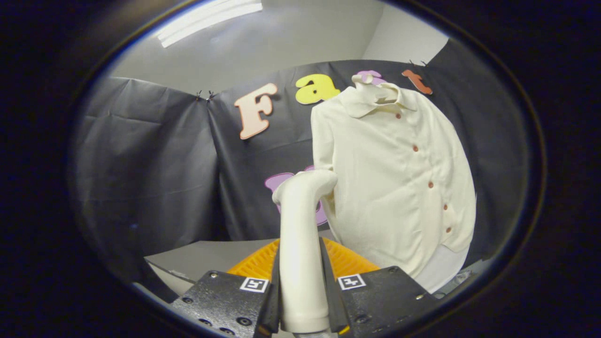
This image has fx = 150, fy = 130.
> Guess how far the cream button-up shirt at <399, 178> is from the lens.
10.7 inches, roughly.
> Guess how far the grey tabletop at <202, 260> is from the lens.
9.6 inches, roughly.
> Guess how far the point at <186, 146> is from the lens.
23.0 inches, roughly.
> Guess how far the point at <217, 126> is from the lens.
29.4 inches, roughly.
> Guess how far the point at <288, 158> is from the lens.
27.3 inches, roughly.
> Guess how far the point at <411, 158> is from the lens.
10.8 inches, roughly.
